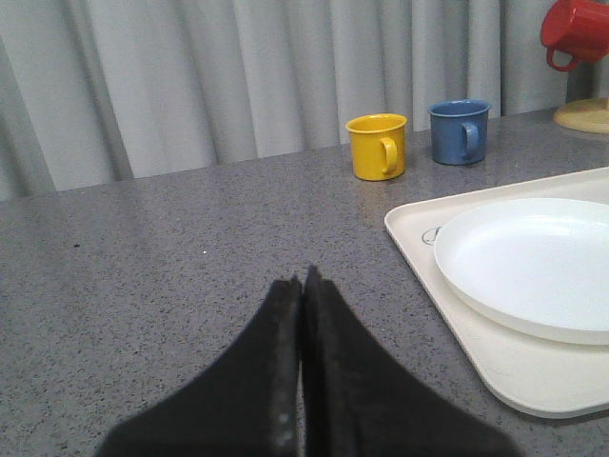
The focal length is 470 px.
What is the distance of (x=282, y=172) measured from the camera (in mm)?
680

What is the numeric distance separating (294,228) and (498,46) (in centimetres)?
47.3

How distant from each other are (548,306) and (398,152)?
28.8 cm

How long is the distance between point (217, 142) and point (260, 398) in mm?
710

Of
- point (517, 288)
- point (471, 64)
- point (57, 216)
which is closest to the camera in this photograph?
point (517, 288)

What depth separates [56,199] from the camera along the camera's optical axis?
70.6cm

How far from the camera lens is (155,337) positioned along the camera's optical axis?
0.369 metres

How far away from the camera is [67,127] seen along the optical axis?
696mm

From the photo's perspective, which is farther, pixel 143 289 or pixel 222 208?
pixel 222 208

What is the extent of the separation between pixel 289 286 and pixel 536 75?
77.6 cm

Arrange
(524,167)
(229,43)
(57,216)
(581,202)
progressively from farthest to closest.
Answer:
(229,43), (57,216), (524,167), (581,202)

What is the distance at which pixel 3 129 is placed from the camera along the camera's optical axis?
70.4 cm

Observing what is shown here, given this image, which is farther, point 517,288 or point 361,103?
point 361,103

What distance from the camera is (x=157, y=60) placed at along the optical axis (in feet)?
2.223

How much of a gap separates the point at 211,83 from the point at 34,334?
0.443 meters

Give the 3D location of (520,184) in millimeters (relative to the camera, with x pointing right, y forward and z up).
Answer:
(230, 503, 25)

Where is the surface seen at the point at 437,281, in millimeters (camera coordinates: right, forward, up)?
(108, 382, -60)

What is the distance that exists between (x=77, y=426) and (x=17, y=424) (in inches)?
1.76

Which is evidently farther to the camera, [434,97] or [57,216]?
[434,97]

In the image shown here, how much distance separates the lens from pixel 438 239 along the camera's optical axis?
1.329 feet

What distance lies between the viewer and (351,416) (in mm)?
64

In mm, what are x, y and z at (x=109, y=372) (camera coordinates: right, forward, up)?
(-141, 340, -119)

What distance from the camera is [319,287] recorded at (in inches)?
4.47
